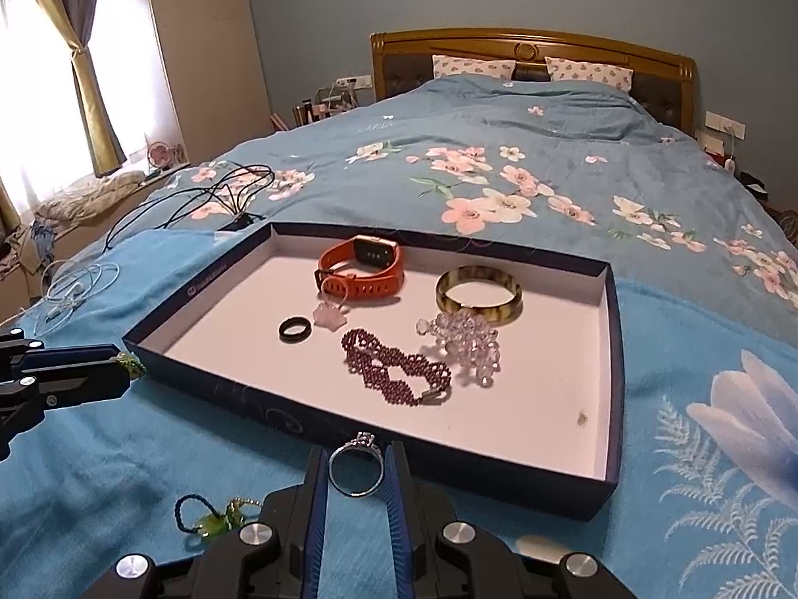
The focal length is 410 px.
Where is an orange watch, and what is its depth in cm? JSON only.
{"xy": [371, 252], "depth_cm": 32.0}
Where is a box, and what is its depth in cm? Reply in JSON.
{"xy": [535, 439], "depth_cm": 18.6}
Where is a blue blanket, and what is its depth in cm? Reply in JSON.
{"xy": [31, 537], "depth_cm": 16.7}
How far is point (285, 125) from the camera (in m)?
2.602
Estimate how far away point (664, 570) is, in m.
0.118
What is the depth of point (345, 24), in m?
1.865
